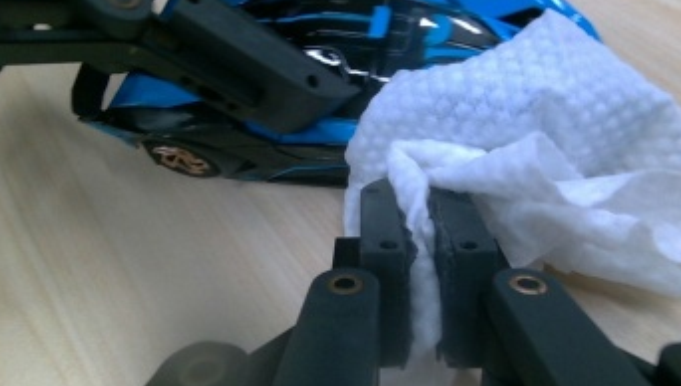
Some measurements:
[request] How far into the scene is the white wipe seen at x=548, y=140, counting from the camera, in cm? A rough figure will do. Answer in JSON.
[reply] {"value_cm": 7}
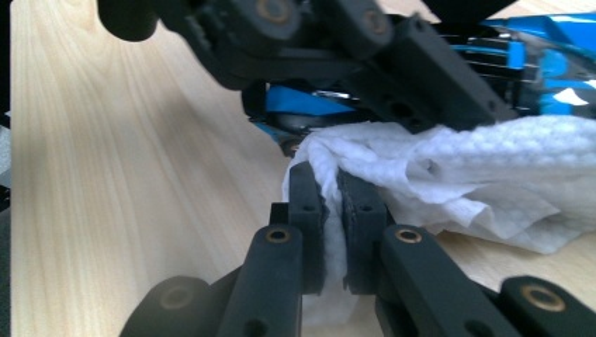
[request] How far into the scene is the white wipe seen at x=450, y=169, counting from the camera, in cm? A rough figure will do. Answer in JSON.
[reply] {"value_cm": 7}
